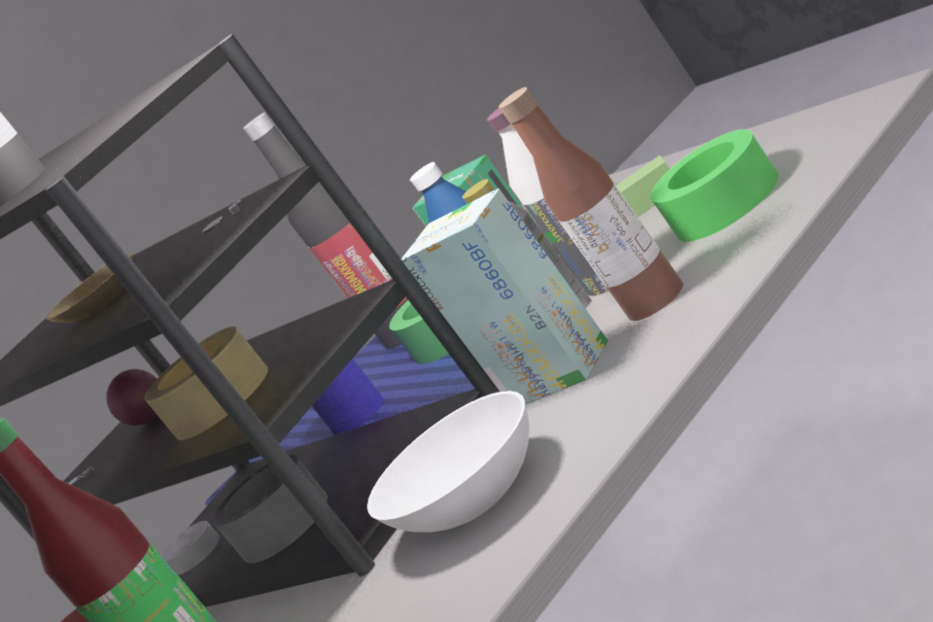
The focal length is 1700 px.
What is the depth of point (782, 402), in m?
3.187
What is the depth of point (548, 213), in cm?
159.2
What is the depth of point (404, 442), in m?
1.611
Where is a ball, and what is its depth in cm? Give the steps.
Position in the image: (130, 397)
Edges: (130, 369), (132, 425)
Size in pixels = √((132 - 130)² + (425 - 369)²) = 56 px
Actual size ≈ 5.5 cm
Distance from the camera = focal length × actual size / size in pixels = 1700 × 5.5 / 56 = 167.0 cm
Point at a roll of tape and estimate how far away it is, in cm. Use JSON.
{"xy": [190, 547], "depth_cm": 168.8}
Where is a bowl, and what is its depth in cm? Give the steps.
Position in the image: (454, 463)
Edges: (388, 525), (526, 414)
Size in pixels = √((526 - 388)² + (525 - 414)²) = 177 px
Actual size ≈ 14.4 cm
Distance from the camera = focal length × actual size / size in pixels = 1700 × 14.4 / 177 = 138.3 cm
